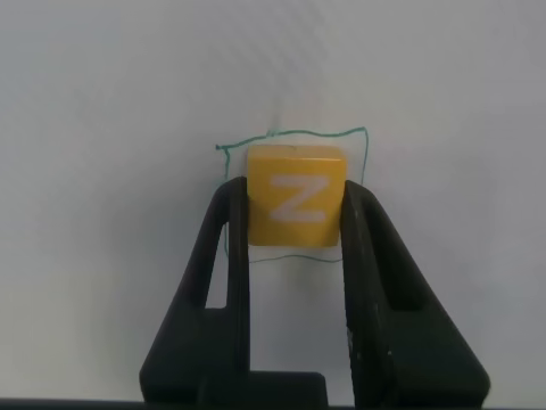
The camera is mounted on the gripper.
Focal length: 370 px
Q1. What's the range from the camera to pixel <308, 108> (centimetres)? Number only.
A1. 12.1

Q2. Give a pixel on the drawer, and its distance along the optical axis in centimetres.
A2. not in the image

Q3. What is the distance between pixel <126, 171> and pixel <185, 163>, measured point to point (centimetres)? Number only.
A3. 2.0

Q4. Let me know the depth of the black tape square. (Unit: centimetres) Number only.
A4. black tape square not visible

